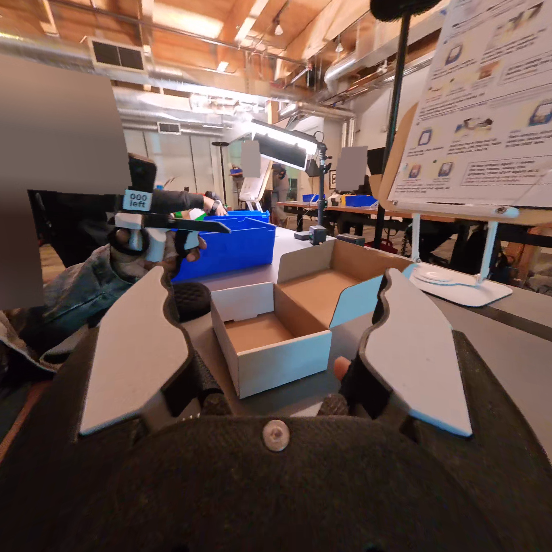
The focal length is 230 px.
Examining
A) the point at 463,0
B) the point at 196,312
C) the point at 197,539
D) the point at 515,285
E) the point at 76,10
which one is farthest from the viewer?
the point at 76,10

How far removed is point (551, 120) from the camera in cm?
33.4

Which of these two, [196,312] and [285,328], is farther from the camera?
[196,312]

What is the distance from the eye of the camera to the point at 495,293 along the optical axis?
1.460 ft

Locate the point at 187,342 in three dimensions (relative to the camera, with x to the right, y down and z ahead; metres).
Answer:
(-0.029, 0.022, 0.076)

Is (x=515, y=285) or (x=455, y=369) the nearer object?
(x=455, y=369)

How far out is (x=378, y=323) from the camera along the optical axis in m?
0.084

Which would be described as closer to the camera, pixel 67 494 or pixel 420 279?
pixel 67 494

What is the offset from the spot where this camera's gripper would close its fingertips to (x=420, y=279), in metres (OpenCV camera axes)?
(0.317, 0.017, 0.362)

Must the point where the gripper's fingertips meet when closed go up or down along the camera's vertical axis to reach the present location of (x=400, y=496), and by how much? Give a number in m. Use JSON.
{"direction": "down", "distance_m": 0.048}

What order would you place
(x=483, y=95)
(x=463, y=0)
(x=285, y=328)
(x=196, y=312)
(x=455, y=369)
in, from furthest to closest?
(x=463, y=0) > (x=483, y=95) > (x=196, y=312) > (x=285, y=328) > (x=455, y=369)

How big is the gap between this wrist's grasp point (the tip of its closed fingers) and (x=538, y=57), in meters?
0.552

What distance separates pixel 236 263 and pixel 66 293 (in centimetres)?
33.1

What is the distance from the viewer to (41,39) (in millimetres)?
3017

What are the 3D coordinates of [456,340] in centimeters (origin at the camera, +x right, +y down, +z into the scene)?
(6.1, 2.2, 7.8)

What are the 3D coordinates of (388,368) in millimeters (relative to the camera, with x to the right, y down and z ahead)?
(33, 27, 68)

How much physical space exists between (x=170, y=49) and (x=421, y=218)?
16.809 feet

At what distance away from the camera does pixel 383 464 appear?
4.6 cm

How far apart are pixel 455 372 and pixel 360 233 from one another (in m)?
2.793

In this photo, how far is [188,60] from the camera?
420.3cm

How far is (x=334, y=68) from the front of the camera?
381.3cm

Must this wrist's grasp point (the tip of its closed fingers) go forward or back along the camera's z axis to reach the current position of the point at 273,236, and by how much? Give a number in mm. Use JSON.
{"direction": "forward", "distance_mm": 458}

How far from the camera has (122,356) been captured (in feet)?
0.233

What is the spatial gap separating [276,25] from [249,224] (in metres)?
4.897

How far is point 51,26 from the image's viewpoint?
3.211m

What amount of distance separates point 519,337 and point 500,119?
1.152ft

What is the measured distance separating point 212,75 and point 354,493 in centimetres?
544.9
